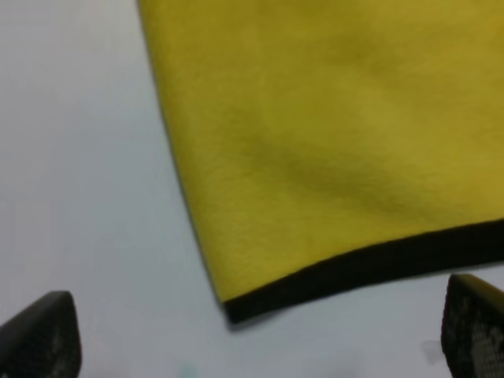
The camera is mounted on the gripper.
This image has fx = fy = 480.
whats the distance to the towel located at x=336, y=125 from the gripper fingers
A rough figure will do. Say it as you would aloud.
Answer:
Ninety-seven millimetres
